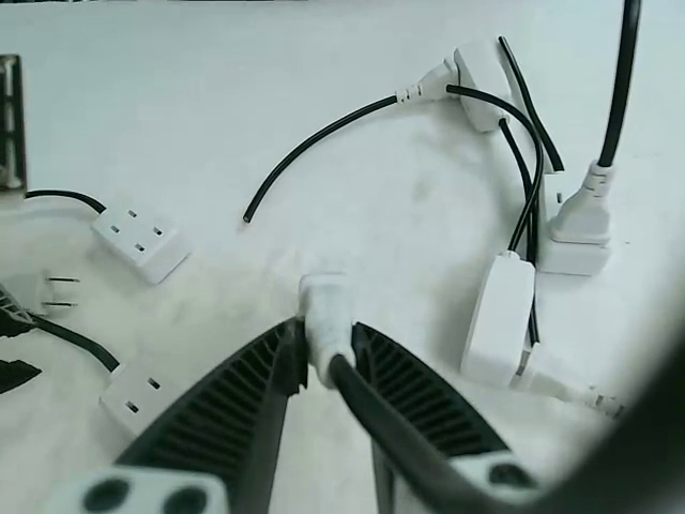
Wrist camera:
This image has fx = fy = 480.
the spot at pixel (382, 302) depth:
23.9cm.
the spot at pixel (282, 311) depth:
24.6cm.
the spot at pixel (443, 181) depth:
27.0cm.
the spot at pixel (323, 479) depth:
20.4cm.
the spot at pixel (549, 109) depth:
28.4cm.
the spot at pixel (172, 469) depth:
7.8cm.
